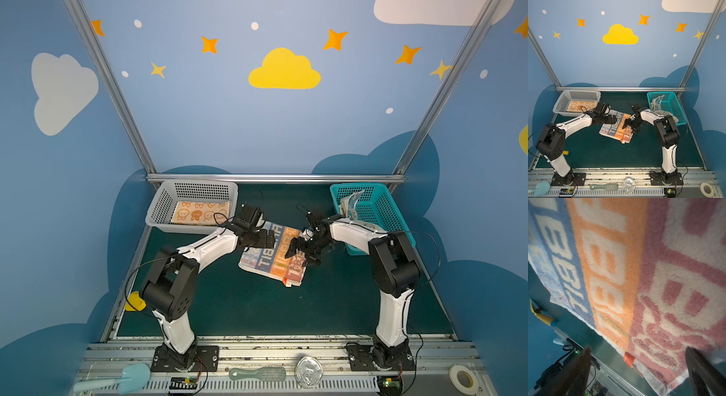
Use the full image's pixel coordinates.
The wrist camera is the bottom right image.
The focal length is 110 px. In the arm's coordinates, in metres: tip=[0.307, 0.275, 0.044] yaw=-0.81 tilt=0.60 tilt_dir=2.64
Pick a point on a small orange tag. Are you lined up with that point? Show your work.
Small orange tag: pixel (629, 358)
Going straight down, the gripper lands at: (646, 333)
Gap right in the picture ≈ -0.023 m
Gap up in the picture ≈ -0.076 m
Picture right, in the arm's axes = (cos(yaw), sin(yaw)) = (cos(-0.81), sin(-0.81)) = (0.689, -0.724)
Picture up, in the arm's axes = (-sin(yaw), cos(yaw)) = (0.724, 0.689)
Move = gap right * picture right + gap up * picture up = -0.023 * (0.689, -0.724) + (-0.076) * (0.724, 0.689) = (-0.071, -0.036) m
Target = tip + move = (0.307, 0.275) + (-0.071, -0.036) = (0.236, 0.239) m
Length of the move = sqrt((-0.071)^2 + (-0.036)^2) = 0.080 m
Lined up (within 0.02 m)? 0.080 >= 0.02, so no
